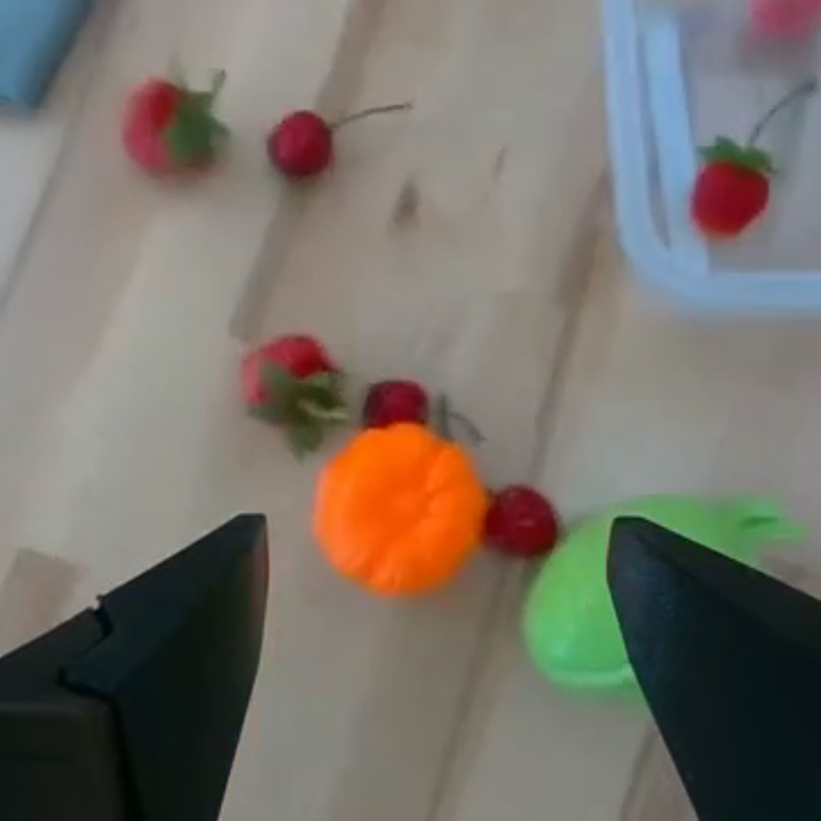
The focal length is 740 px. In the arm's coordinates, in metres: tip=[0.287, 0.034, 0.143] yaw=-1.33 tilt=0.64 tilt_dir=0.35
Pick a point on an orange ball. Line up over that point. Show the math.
Orange ball: at (402, 507)
Where the gripper would land: (440, 595)
Offset right in the image ≈ -0.011 m
Offset up in the image ≈ 0.024 m
Image right, in the arm's axes = (cos(yaw), sin(yaw)) = (cos(-1.33), sin(-1.33)) = (0.238, -0.971)
Image up, in the arm's axes = (-sin(yaw), cos(yaw)) = (0.971, 0.238)
Move = offset right * image right + offset up * image up = -0.011 * (0.238, -0.971) + 0.024 * (0.971, 0.238) = (0.021, 0.016) m
Target = tip + move = (0.287, 0.034) + (0.021, 0.016) = (0.308, 0.050) m
Distance to move = sqrt(0.021^2 + 0.016^2) = 0.026 m
Lined up before moving (within 0.02 m)? 0.026 >= 0.02, so no
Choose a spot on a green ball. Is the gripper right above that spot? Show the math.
Green ball: at (575, 610)
Where the gripper would land: (440, 595)
Offset right in the image ≈ 0.038 m
Offset up in the image ≈ -0.005 m
Image right, in the arm's axes = (cos(yaw), sin(yaw)) = (cos(-1.33), sin(-1.33)) = (0.238, -0.971)
Image up, in the arm's axes = (-sin(yaw), cos(yaw)) = (0.971, 0.238)
Move = offset right * image right + offset up * image up = 0.038 * (0.238, -0.971) + (-0.005) * (0.971, 0.238) = (0.004, -0.038) m
Target = tip + move = (0.287, 0.034) + (0.004, -0.038) = (0.291, -0.004) m
Distance to move = sqrt(0.004^2 + (-0.038)^2) = 0.038 m
Lined up (within 0.02 m)? 0.038 >= 0.02, so no
